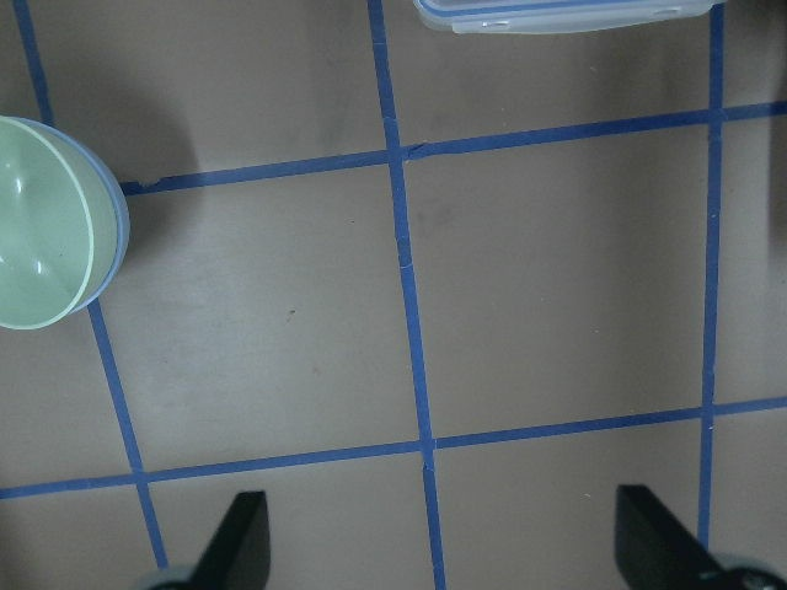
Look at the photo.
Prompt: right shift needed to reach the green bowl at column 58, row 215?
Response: Nope.

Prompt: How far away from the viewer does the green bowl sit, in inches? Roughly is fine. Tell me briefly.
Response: Depth: 16 inches.

